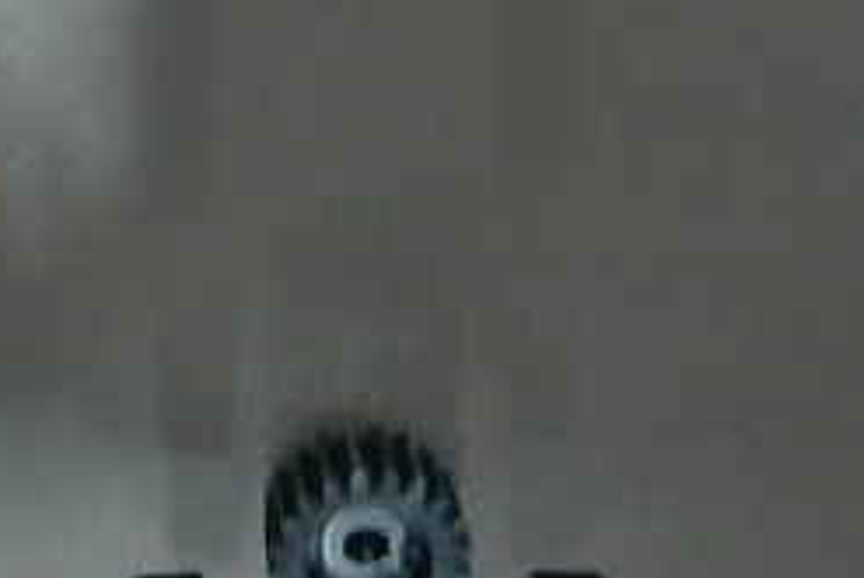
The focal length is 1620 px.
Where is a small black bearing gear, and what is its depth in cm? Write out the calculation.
Pixel: (365, 537)
Edges: (267, 532), (466, 532)
Span in the image = 466 - 267 = 199 px
True span: about 2.3 cm
Depth = focal length * true span / span in the image = 1620 * 2.3 / 199 = 18.7 cm
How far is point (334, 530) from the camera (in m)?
0.181
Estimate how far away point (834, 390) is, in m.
0.183
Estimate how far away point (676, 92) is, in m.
0.172
